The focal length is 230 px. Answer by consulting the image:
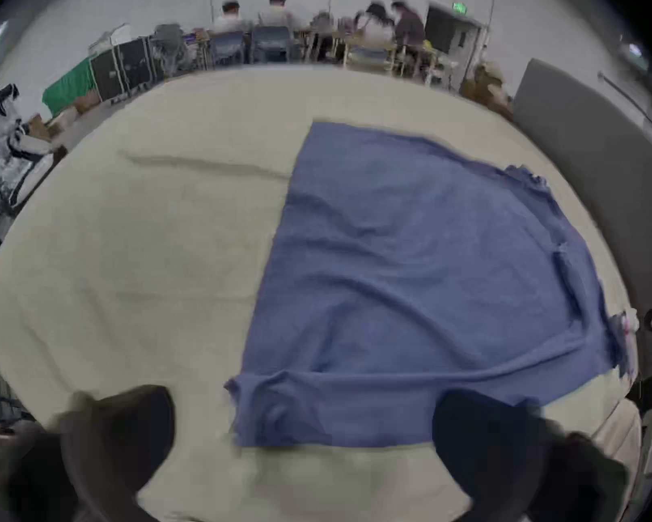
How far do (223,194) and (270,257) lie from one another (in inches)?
4.87

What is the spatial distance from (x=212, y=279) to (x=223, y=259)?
0.081 feet

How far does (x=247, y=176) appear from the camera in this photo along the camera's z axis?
0.959 ft

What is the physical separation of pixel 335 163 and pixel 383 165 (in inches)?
2.84

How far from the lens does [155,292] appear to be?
0.618 feet

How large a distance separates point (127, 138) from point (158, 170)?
14.28 inches

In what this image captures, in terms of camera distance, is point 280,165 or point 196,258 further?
point 280,165

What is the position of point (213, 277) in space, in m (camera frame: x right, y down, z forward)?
(-0.109, 0.015, 0.204)

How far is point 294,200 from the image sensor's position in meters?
0.266

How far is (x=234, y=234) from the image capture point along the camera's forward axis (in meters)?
0.233

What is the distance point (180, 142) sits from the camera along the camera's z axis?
0.371m

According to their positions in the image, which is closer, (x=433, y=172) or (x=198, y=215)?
(x=198, y=215)

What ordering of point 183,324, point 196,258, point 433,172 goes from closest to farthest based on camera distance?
1. point 183,324
2. point 196,258
3. point 433,172

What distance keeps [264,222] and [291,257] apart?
5.5cm

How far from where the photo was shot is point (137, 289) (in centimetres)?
18.9

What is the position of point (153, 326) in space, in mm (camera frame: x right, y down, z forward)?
(-162, 60, 170)

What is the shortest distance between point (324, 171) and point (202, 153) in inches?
8.76

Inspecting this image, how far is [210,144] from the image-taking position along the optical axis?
35.5 cm

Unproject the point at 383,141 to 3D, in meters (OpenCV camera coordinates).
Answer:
(0.104, -0.213, 0.372)

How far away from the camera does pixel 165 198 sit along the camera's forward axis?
0.269 metres

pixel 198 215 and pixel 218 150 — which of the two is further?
pixel 218 150

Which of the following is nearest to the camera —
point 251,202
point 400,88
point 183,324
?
point 183,324

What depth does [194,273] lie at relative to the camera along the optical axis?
8.04 inches
